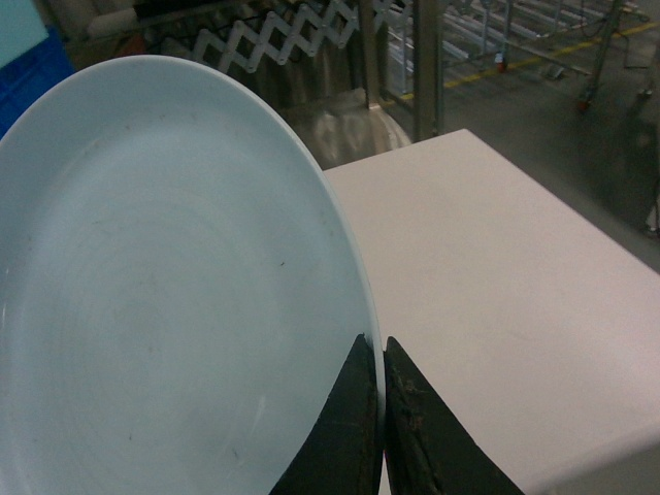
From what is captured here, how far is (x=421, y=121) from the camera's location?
1.05 metres

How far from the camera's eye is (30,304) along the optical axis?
15.6 centimetres

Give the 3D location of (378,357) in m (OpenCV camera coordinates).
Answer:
(0.009, 0.021, 0.087)

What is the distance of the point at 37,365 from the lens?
6.02 inches

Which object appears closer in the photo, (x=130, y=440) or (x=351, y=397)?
(x=351, y=397)

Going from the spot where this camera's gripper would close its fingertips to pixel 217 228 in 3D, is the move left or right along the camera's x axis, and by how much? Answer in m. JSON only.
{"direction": "left", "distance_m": 0.045}

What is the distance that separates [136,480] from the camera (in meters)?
0.13

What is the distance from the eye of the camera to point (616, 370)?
350mm

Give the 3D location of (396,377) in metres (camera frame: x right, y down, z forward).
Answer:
(0.012, 0.024, 0.082)

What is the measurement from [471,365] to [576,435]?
0.09 m

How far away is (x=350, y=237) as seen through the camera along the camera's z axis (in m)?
0.09

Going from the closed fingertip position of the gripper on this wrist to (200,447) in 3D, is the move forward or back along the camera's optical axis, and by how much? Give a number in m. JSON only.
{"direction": "forward", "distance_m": 0.023}

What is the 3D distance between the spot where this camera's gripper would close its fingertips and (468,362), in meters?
0.31

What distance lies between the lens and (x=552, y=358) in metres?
0.37

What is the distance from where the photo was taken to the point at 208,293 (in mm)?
127

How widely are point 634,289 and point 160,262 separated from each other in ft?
1.47

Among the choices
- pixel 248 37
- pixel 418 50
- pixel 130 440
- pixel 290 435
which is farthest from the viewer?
pixel 248 37

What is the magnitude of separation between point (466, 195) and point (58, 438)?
522 millimetres

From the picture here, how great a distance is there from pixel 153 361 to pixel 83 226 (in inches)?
2.27

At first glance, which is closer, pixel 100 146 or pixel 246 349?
pixel 246 349

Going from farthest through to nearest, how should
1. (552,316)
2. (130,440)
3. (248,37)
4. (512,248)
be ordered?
(248,37) > (512,248) > (552,316) > (130,440)

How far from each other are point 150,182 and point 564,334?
0.38 metres

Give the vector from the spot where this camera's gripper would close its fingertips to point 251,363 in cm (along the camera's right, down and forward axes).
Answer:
(-3.3, 0.7, 1.8)

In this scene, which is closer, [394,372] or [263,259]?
[394,372]

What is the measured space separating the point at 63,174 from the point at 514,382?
0.35m

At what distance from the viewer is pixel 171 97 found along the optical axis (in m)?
0.13

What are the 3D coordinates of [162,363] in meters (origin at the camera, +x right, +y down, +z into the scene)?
(-0.056, 0.034, 0.133)
